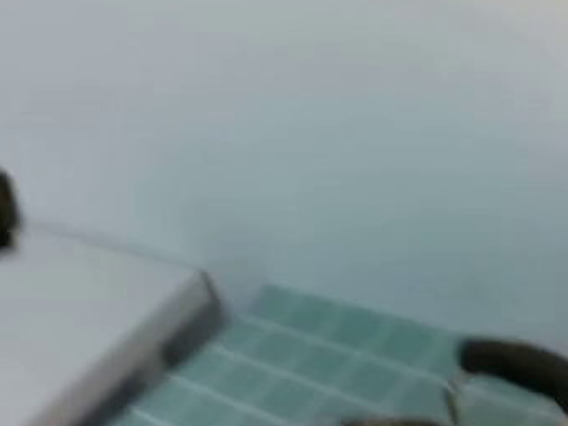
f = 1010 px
Point 333,116 and point 152,243 differ in depth, and the closer of them is point 333,116.
The image puts point 281,0 at a depth of 61 centimeters.
From the viewpoint of this photo, point 510,27 is 52 centimeters away.
A straight line from point 152,243 to point 470,223 would be 36 centimeters long.
Between point 470,223 and point 134,393, the one that lies farther from the camera is point 134,393.
The range from the camera to point 199,318 is 93 centimeters.
